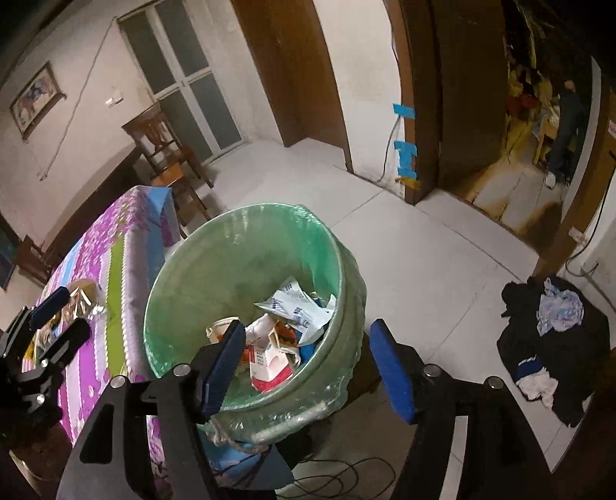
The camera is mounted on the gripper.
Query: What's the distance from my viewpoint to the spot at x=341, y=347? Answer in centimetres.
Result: About 18 cm.
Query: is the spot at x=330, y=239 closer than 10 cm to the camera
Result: No.
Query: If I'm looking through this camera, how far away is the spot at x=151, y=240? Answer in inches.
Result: About 18 in.
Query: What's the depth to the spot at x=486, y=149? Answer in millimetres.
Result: About 1242 mm.
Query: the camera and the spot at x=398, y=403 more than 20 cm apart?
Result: No.
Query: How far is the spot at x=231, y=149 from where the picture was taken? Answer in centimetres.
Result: About 243 cm.
